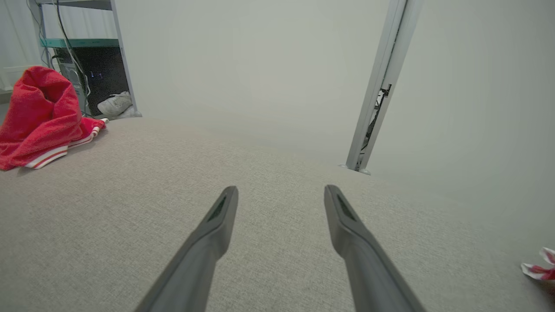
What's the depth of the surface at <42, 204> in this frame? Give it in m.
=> About 0.228 m.
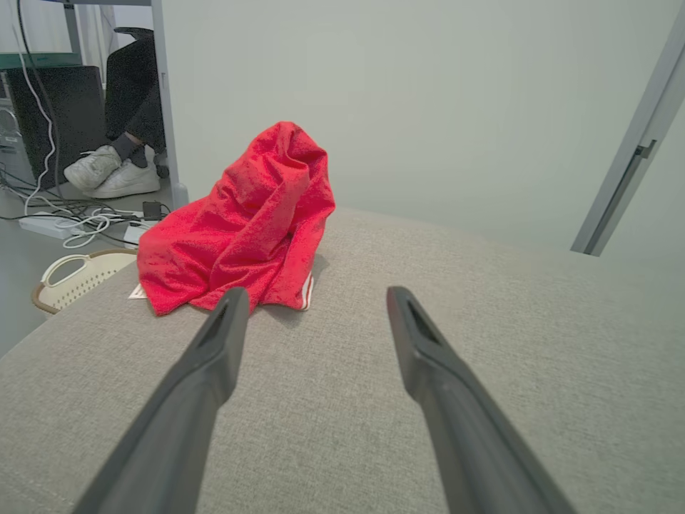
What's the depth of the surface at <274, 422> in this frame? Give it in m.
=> About 0.214 m.
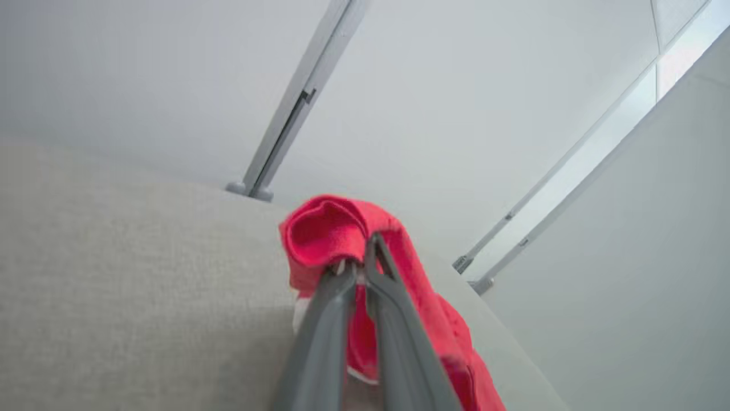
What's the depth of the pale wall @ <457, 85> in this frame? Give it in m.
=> About 0.586 m.
